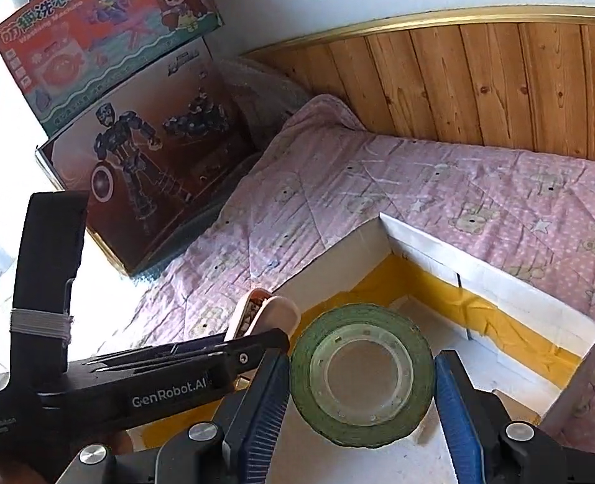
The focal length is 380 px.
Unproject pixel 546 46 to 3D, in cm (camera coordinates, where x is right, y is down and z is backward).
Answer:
(31.9, -27.0, -38.4)

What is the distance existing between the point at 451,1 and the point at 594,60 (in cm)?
22.1

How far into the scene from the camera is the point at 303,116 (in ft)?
2.443

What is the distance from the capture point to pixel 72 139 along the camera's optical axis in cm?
60.9

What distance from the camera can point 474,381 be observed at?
0.975ft

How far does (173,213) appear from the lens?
802 mm

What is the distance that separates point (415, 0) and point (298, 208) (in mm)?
392

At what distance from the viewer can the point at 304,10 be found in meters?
0.644

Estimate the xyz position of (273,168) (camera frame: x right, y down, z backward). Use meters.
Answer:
(-0.049, -0.142, -0.741)

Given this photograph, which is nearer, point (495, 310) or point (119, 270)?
point (495, 310)

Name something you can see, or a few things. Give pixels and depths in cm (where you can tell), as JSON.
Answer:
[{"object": "green tape roll", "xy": [362, 374]}, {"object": "stapler", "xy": [265, 314], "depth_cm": 21.9}]

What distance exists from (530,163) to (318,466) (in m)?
0.488

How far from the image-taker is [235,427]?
3.16 inches

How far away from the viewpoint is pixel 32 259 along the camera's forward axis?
126 mm

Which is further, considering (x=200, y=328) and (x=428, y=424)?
(x=200, y=328)

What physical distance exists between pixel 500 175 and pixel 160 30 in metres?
0.741

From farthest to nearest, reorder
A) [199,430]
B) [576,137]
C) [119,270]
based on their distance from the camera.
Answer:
[119,270] → [576,137] → [199,430]

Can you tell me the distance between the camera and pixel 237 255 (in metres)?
0.617
